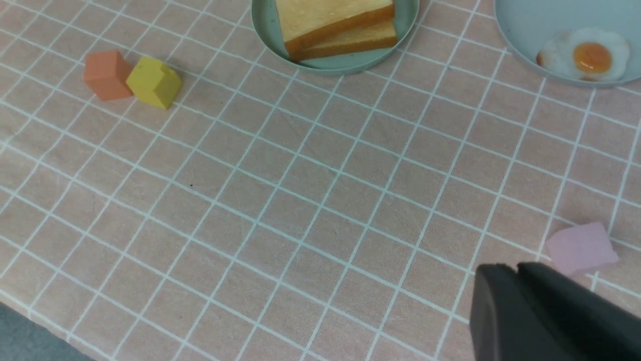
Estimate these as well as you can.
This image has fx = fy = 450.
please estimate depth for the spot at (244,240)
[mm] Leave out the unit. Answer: 425
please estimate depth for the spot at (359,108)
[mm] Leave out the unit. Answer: 475
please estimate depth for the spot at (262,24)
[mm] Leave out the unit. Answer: 527
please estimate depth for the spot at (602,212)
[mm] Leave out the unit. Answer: 406
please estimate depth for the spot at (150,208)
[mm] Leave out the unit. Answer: 447
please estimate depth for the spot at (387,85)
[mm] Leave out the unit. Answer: 483
